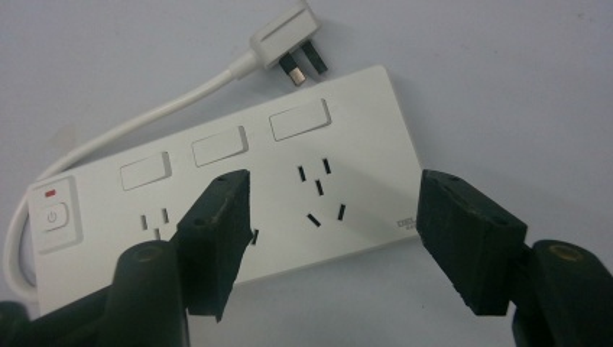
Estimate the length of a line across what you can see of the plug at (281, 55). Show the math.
True span: about 3.4 cm
Edges: (262, 27), (300, 83)
Span in pixels = sqrt((300 - 262)^2 + (83 - 27)^2) = 68 px
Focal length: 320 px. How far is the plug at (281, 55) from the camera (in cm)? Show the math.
Distance from the camera = focal length * true span / span in pixels = 320 * 3.4 / 68 = 16.0 cm
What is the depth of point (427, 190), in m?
0.095
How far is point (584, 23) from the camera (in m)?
0.160
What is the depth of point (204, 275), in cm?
7.0
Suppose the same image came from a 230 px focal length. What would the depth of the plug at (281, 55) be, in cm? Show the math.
Distance from the camera = focal length * true span / span in pixels = 230 * 3.4 / 68 = 11.5 cm
